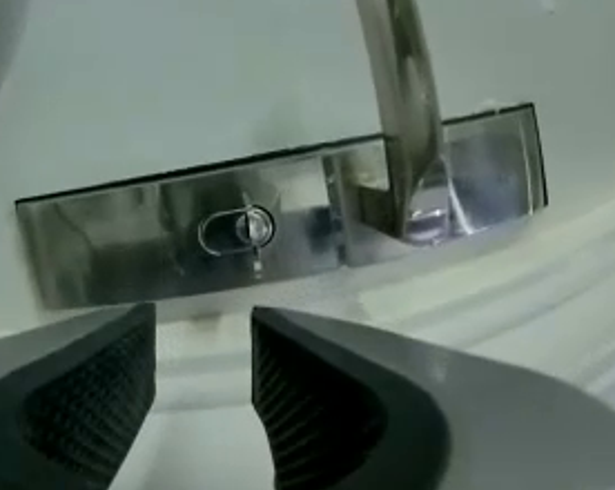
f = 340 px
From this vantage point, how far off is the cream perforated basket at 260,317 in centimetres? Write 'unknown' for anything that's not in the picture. unknown
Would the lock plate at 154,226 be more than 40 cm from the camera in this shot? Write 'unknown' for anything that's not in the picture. No
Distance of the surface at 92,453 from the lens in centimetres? 7.6
